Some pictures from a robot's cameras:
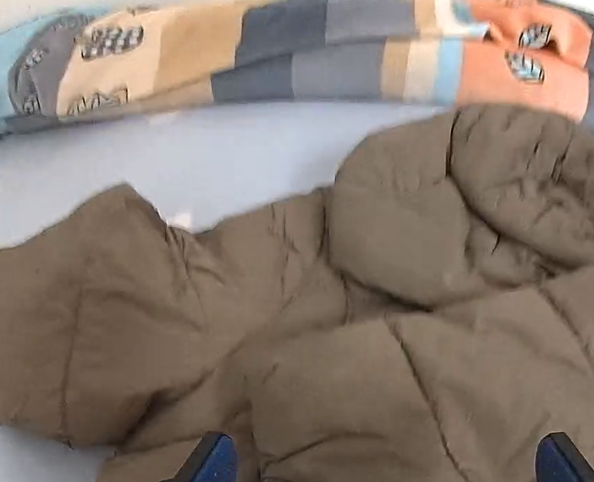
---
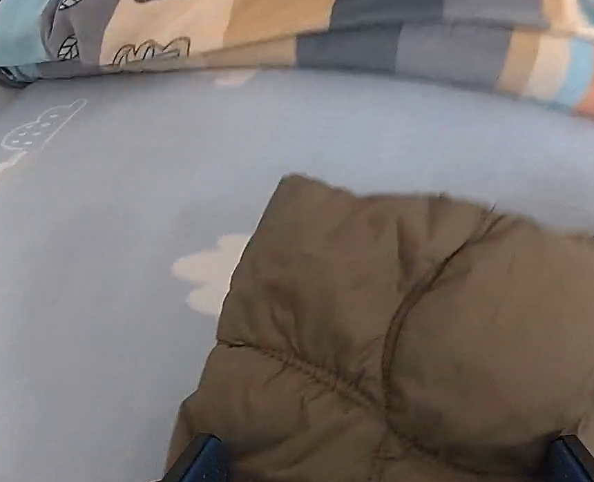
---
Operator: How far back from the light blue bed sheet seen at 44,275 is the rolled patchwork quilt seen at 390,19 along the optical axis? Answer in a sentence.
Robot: Measured from the camera, the rolled patchwork quilt seen at 390,19 sits behind the light blue bed sheet seen at 44,275 by 0.107 m.
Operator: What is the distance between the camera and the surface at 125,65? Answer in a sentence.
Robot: The distance between the lens and the surface at 125,65 is 0.473 m.
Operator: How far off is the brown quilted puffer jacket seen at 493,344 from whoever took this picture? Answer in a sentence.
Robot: The brown quilted puffer jacket seen at 493,344 lies at roughly 0.096 m from the camera.
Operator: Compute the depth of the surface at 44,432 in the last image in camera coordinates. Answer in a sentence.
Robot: The scene depth at the surface at 44,432 in the last image is 0.198 m.
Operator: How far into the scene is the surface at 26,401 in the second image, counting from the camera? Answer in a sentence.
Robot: Along the camera's viewing axis, the surface at 26,401 in the second image is 0.213 m out.
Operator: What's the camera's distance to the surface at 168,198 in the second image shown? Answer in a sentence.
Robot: The scene depth at the surface at 168,198 in the second image shown is 0.321 m.
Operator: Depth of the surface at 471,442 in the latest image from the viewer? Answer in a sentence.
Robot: The camera sees the surface at 471,442 in the latest image at a depth of 0.091 m.
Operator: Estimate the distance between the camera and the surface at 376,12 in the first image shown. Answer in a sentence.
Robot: The depth of the surface at 376,12 in the first image shown is 0.488 m.
